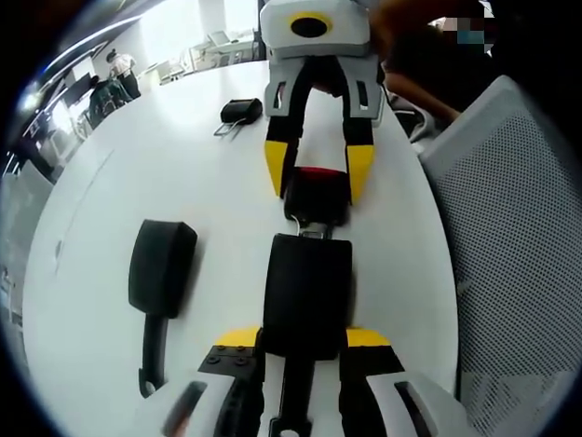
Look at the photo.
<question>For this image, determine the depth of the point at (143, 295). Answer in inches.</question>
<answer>4.0</answer>
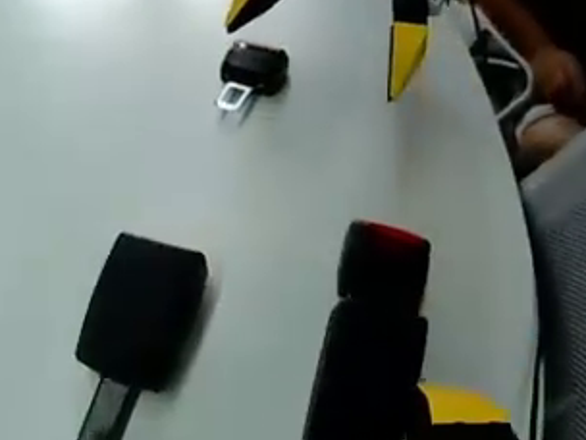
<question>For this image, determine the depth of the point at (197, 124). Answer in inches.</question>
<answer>11.3</answer>
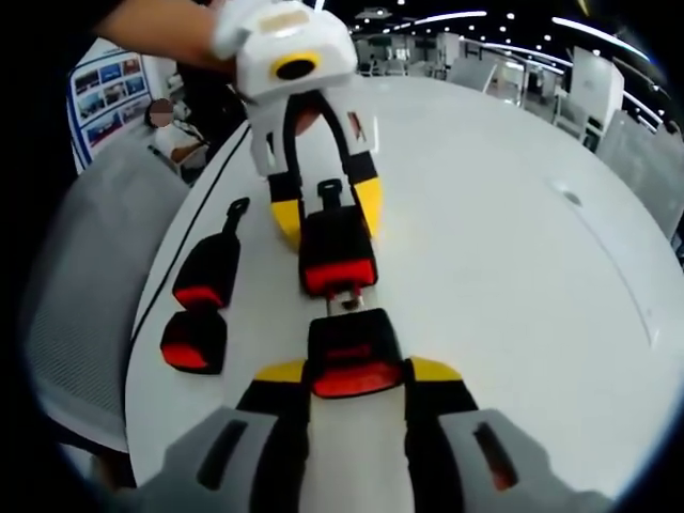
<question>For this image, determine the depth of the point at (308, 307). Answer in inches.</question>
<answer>6.3</answer>
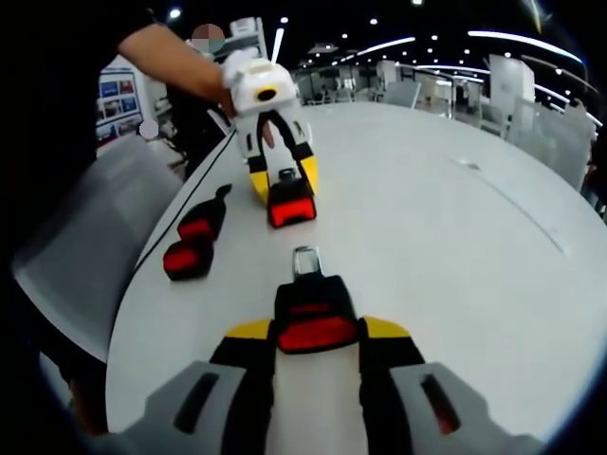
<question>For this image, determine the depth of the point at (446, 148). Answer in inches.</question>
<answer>14.7</answer>
